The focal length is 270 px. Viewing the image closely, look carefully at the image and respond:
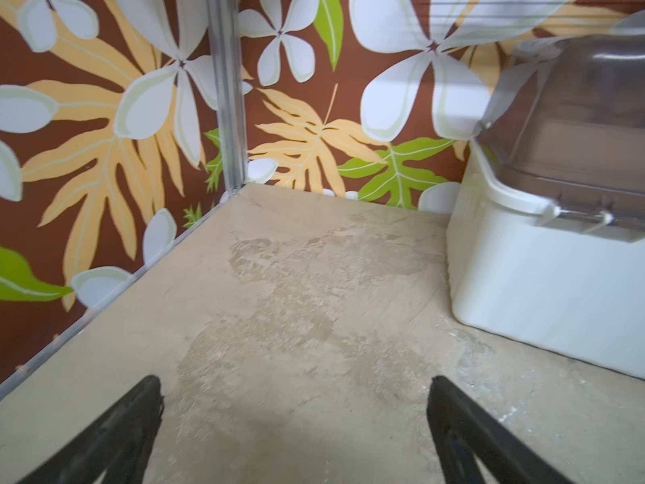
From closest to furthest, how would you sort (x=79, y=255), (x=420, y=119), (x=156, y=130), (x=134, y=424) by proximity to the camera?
(x=134, y=424) → (x=79, y=255) → (x=156, y=130) → (x=420, y=119)

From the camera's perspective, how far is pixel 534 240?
0.701 feet

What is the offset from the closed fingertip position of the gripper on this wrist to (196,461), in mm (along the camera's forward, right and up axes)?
(77, -72, -84)

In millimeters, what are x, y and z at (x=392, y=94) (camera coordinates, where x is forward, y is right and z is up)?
(437, 107, 215)

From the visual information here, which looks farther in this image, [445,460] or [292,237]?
[292,237]

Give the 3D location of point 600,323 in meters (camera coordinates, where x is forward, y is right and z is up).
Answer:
(0.234, 0.213, -0.059)

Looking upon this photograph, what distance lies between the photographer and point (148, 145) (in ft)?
1.108

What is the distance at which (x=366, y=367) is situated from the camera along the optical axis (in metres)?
0.238

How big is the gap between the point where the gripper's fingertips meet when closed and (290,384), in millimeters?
138

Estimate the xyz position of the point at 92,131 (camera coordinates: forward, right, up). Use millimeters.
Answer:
(263, -245, 110)

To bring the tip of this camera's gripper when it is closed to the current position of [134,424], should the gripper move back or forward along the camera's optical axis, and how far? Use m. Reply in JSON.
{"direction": "back", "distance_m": 0.020}

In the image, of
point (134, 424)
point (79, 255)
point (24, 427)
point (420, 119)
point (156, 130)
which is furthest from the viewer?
point (420, 119)

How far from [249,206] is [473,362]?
1.161 feet

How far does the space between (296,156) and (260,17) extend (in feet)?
0.693

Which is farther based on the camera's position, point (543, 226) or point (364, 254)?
point (364, 254)

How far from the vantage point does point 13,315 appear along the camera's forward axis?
8.81 inches

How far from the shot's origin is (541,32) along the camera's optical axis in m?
0.369

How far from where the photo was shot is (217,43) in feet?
1.392

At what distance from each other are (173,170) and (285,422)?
0.360 meters

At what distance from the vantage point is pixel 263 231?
0.389 meters

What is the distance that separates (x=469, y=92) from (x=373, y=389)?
0.403 meters

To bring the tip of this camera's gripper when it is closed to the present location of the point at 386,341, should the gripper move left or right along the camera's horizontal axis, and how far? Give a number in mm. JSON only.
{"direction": "right", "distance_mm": 68}

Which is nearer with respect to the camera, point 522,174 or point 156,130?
point 522,174

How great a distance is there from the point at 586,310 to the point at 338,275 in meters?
0.208

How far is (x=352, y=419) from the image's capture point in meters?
0.203

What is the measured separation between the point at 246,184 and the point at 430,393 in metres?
0.480

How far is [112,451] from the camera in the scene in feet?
0.213
